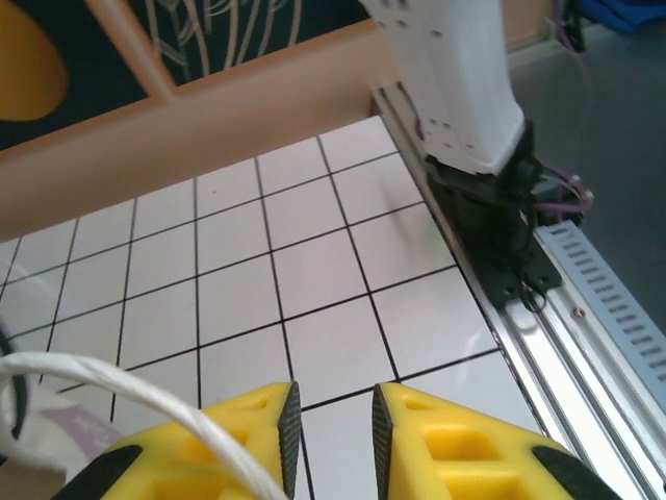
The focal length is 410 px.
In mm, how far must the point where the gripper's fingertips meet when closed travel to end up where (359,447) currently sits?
299

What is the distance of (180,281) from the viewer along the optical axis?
52.2cm

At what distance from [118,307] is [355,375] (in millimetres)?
322

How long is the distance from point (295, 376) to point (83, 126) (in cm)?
49.4

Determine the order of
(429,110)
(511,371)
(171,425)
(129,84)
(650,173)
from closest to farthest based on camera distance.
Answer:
1. (171,425)
2. (429,110)
3. (511,371)
4. (650,173)
5. (129,84)

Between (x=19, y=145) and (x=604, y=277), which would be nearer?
(x=604, y=277)

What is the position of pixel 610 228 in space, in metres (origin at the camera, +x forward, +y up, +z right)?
(0.426, 0.025, 0.292)

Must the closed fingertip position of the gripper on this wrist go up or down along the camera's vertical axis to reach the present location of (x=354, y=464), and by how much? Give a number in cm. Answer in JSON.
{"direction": "down", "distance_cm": 14.8}

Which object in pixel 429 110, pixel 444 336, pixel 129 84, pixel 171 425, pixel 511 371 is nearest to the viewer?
pixel 171 425

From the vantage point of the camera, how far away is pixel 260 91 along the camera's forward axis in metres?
0.621

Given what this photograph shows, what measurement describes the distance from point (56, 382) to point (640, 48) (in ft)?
2.880

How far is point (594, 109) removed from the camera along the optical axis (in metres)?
0.528

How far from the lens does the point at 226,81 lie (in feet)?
1.970

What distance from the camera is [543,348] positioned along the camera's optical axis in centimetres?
37.1

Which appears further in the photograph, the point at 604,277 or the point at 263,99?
the point at 263,99

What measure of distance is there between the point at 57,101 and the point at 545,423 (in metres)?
0.704

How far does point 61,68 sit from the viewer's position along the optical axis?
1.783 ft

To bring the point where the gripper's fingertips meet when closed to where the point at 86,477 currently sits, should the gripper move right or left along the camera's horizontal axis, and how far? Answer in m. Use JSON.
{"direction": "left", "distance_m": 0.036}

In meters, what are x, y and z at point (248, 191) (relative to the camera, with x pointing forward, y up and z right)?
(0.590, 0.088, -0.119)

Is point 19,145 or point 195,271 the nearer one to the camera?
point 195,271

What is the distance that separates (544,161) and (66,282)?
0.651 metres

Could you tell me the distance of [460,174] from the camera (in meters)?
0.345

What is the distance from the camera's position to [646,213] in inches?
16.78

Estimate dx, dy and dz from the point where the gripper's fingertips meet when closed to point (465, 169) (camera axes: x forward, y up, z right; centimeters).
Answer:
(24.1, 10.2, 10.8)

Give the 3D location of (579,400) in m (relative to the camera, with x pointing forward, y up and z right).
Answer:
(0.341, -0.124, 0.207)

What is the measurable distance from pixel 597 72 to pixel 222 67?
1.726 feet

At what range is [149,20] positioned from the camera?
1.713 ft
